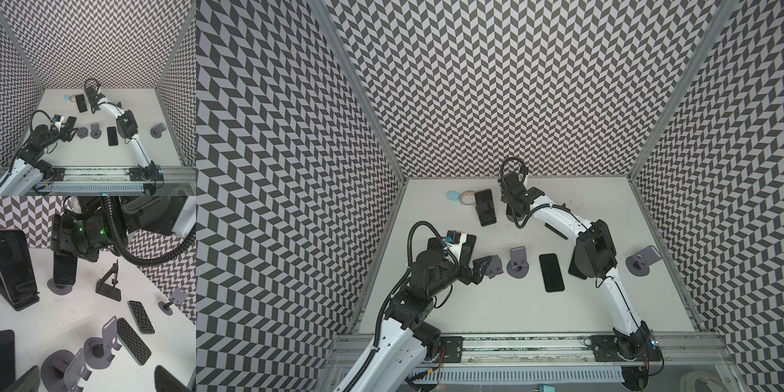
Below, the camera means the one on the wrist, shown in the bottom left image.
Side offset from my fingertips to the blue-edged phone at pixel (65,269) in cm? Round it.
Left by 9 cm
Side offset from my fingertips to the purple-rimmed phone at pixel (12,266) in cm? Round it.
Left by 18 cm
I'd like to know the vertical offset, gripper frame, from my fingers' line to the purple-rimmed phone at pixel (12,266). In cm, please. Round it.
Up by 4 cm
